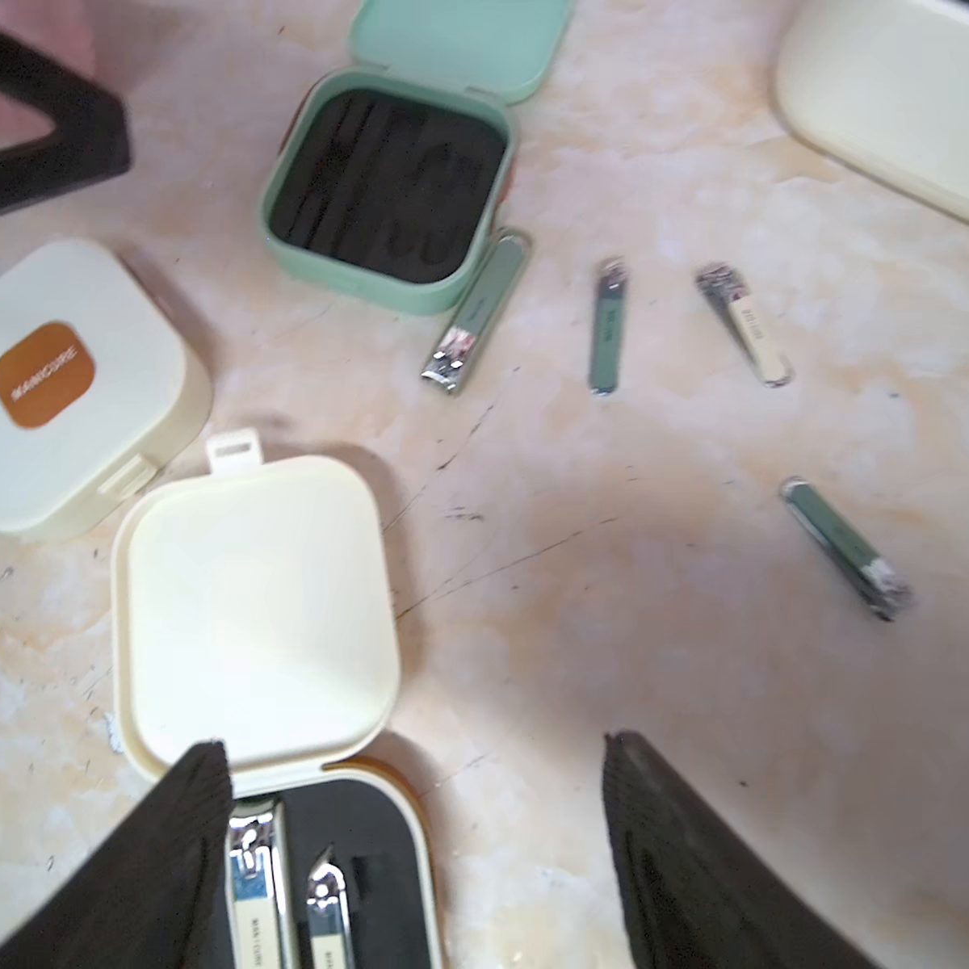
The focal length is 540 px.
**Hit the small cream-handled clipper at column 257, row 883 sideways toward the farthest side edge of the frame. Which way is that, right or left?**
right

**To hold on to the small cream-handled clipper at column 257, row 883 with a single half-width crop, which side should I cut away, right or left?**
right

